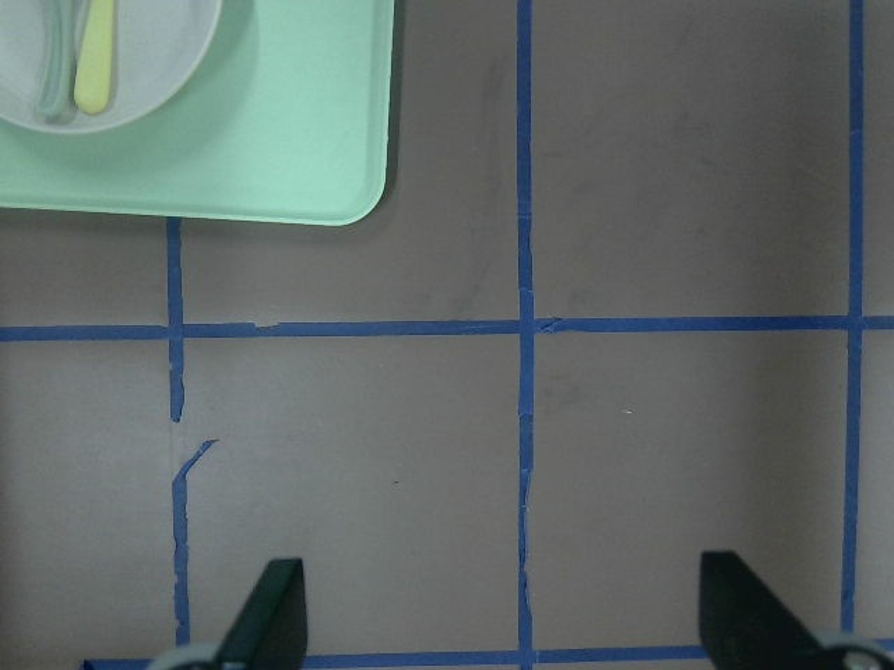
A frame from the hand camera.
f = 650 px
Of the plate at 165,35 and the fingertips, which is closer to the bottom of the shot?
the fingertips

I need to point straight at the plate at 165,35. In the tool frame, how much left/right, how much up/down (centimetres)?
left by 21.0 and up by 23.4

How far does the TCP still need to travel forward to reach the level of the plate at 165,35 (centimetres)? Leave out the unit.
30.6

